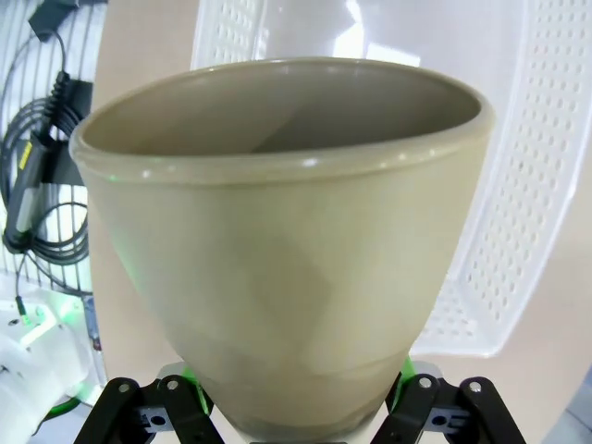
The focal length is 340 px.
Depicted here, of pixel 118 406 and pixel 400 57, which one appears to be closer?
pixel 118 406

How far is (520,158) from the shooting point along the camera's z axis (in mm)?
191

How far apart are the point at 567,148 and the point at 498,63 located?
0.104m

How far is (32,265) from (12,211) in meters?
0.111

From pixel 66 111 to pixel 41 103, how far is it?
5.6cm

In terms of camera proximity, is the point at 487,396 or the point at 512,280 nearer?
the point at 487,396

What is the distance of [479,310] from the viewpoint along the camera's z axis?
8.35 inches

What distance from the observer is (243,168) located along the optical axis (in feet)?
0.125

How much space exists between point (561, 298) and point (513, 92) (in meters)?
0.215

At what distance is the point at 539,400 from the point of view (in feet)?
1.022

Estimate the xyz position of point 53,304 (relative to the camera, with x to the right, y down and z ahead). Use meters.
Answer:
(-0.388, 0.115, 0.420)

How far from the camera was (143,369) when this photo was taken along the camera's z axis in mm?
291

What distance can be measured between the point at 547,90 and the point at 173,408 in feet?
0.835

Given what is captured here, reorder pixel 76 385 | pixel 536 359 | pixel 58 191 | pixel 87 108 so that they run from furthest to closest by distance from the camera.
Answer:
pixel 76 385, pixel 58 191, pixel 87 108, pixel 536 359

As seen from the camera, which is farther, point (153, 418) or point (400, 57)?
point (400, 57)

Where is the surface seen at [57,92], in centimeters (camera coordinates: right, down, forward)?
(-29.6, -17.2, 30.9)

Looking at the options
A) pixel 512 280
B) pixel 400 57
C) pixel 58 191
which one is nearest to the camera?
pixel 512 280

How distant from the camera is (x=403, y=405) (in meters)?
0.081

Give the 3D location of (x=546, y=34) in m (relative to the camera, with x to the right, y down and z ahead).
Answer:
(0.169, -0.134, 0.153)

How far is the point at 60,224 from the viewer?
39.7 cm

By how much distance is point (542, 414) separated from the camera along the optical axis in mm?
323

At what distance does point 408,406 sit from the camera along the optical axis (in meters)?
0.080

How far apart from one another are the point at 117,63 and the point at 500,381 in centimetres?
47.5
